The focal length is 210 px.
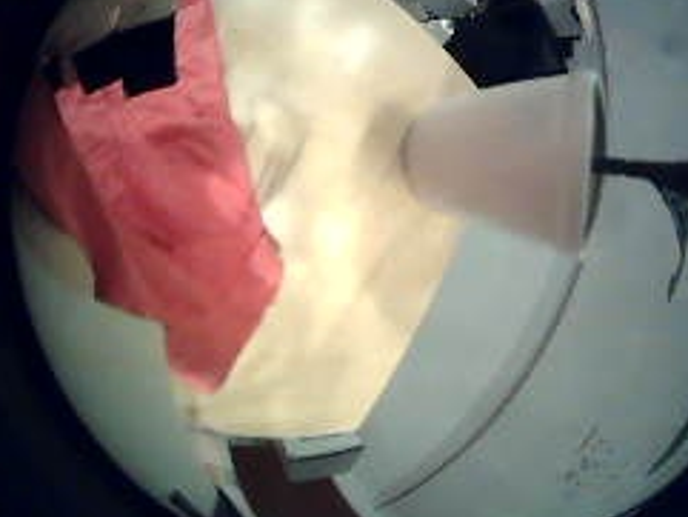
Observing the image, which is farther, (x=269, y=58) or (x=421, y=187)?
(x=421, y=187)

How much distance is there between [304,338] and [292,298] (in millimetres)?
70

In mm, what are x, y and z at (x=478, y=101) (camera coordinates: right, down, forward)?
(124, -144, 138)

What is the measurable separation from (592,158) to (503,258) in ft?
1.880

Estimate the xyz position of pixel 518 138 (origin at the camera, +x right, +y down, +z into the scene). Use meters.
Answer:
(0.127, -0.082, 0.105)

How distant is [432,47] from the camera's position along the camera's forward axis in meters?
0.184

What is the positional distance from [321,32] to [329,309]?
0.340 meters

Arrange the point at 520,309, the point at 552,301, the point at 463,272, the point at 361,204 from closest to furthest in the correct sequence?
the point at 361,204 → the point at 552,301 → the point at 520,309 → the point at 463,272

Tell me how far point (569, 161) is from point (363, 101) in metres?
0.216

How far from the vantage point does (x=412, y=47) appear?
0.179 metres

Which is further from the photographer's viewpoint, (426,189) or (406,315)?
(406,315)

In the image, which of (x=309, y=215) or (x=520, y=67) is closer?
(x=309, y=215)

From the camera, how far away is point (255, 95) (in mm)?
168

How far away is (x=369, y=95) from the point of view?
19.9 centimetres

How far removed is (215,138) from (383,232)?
0.718 ft

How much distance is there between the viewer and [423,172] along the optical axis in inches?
8.47

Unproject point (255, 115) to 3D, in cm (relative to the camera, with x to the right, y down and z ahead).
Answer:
(-9.5, -13.1, 17.8)

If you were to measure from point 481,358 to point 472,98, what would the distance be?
2.668 ft

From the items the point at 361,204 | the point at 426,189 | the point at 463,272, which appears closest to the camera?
the point at 426,189

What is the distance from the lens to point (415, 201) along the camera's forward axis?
0.281 m

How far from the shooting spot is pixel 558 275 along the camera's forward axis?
0.459 meters

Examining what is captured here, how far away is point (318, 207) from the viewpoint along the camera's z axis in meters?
0.240

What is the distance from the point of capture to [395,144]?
235mm
